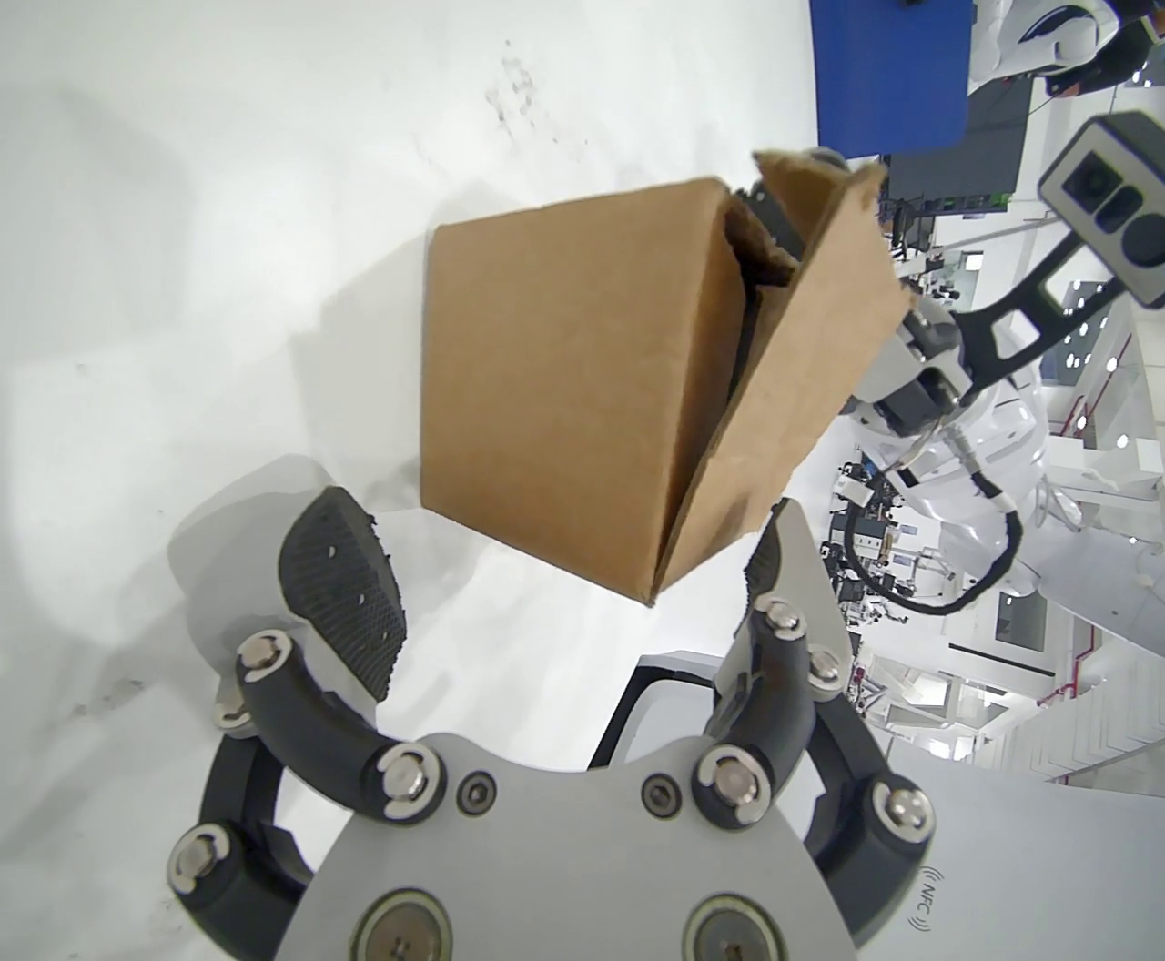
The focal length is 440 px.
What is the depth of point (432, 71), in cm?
10.7
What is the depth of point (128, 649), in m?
0.08
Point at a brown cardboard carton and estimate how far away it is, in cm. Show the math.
Pixel: (596, 425)
Edges: (620, 195), (703, 559)
Size in the image = √((703 − 620)² + (559 − 195)²) = 373 px
True size ≈ 7.9 cm
Depth = focal length × true size ÷ size in the image = 440 × 7.9 ÷ 373 = 9.3 cm
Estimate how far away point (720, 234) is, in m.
0.07
